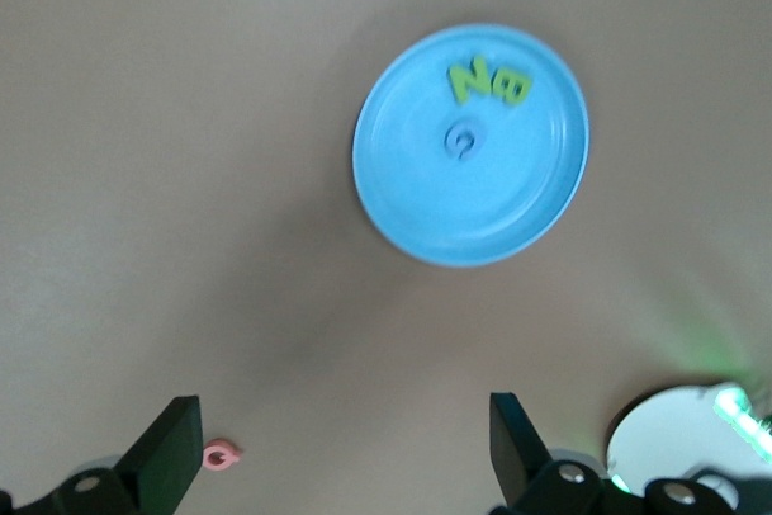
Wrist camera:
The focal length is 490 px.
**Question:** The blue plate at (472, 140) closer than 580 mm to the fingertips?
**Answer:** yes

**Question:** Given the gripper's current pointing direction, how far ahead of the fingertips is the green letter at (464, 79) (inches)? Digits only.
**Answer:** 9.7

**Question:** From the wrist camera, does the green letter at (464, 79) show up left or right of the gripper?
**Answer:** right

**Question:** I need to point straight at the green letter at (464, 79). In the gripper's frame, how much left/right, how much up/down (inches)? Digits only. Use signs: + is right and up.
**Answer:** (3.2, 5.8)

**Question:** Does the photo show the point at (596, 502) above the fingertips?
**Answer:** no

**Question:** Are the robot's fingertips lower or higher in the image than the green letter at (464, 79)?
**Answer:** lower

